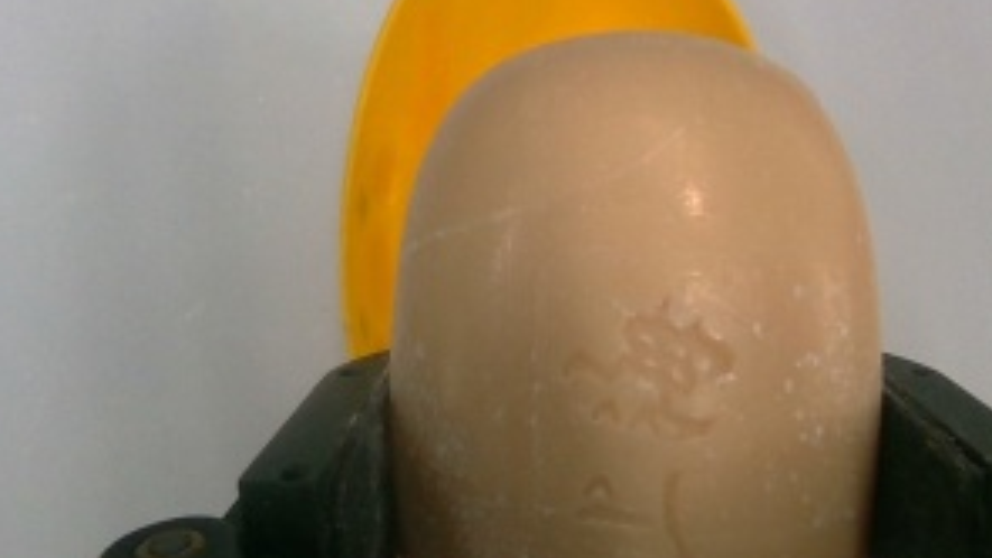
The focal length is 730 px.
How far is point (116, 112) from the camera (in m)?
0.170
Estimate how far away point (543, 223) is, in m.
0.072
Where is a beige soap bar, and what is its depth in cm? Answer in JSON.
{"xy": [633, 354], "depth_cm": 7.1}
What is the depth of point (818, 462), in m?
0.077
